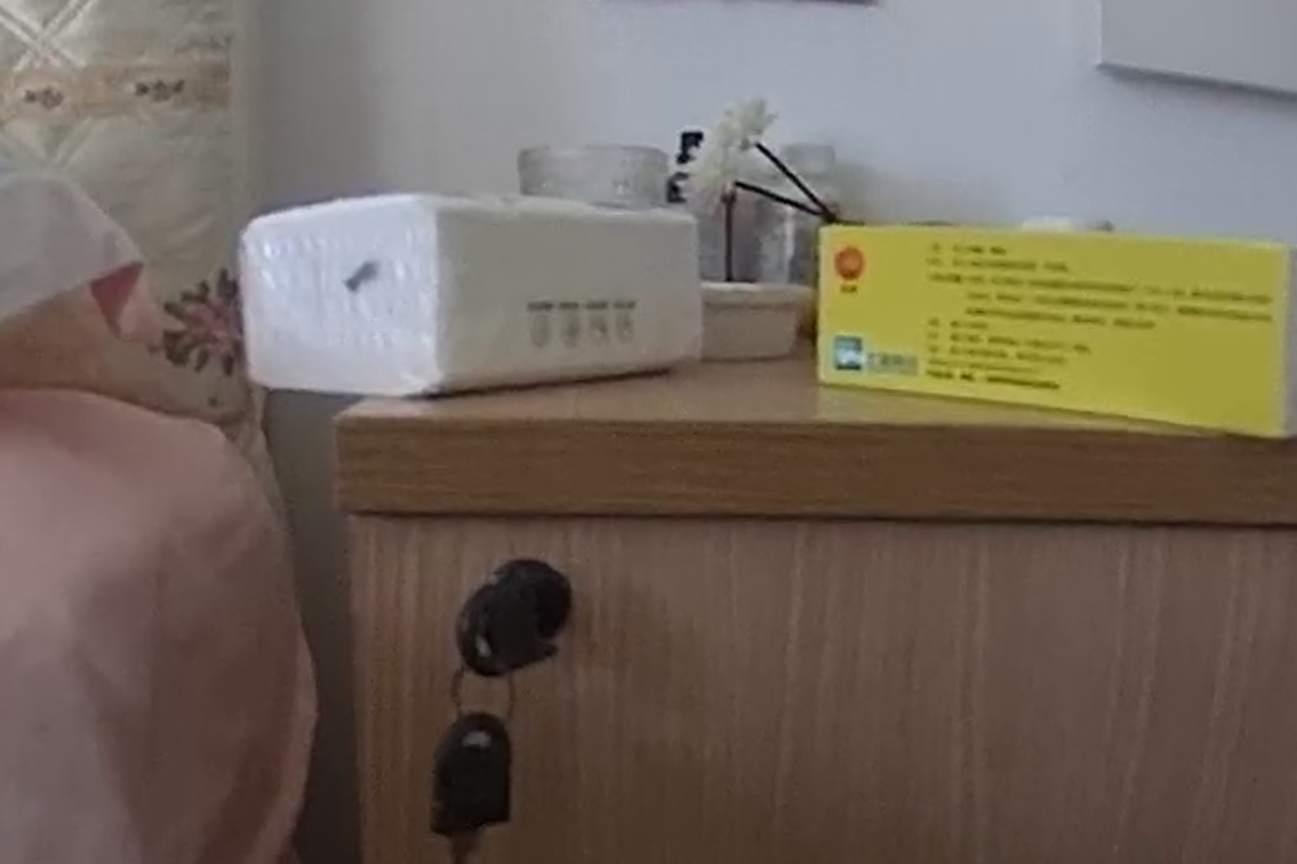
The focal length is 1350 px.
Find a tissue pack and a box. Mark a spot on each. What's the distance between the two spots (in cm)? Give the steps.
Tissue pack: pixel (464, 288), depth ≈ 37.5 cm
Box: pixel (1065, 333), depth ≈ 35.9 cm
Offset in the image plane ≈ 17.2 cm
Depth offset = 37.5 - 35.9 = 1.6 cm
Straight-line distance = √(offset in the image plane² + depth offset²) = √(17.2² + 1.6²) = 17.3 cm
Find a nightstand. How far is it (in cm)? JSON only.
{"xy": [974, 470], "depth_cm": 33.4}
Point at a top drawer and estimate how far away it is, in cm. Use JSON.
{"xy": [974, 743], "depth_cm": 36.0}
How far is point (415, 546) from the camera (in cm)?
35.5
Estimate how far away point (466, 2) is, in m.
0.735
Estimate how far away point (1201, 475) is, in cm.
32.9
